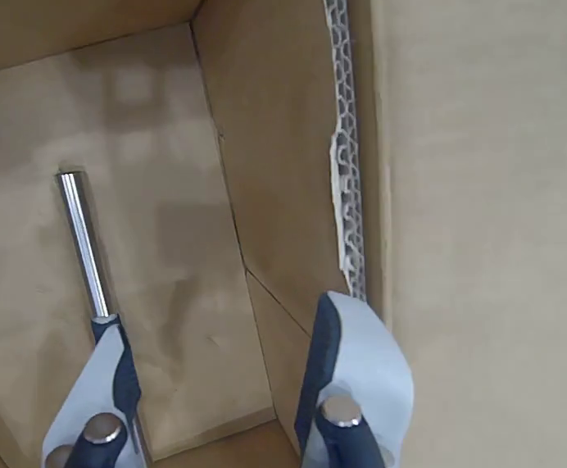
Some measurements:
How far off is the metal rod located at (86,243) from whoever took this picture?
~22.4 cm

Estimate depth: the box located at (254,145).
~18.6 cm

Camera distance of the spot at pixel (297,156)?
~14.6 cm

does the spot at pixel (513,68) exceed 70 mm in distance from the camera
yes

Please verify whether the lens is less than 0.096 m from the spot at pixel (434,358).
no

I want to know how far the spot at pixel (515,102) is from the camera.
~10.3 cm

